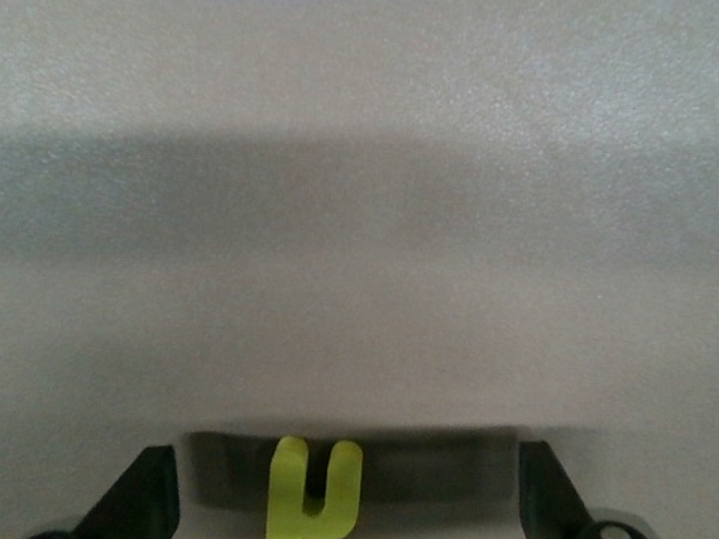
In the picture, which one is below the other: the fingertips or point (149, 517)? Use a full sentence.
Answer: In the picture, point (149, 517) is below the fingertips.
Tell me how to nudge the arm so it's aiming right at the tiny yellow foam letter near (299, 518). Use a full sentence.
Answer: Pointing the fingers straight at the tiny yellow foam letter near (299, 518) calls for a shift of 1.1 cm to the left and 0.8 cm down.
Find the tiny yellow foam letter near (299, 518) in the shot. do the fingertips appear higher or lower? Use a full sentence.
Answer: In the shot, the fingertips appear higher than the tiny yellow foam letter near (299, 518).
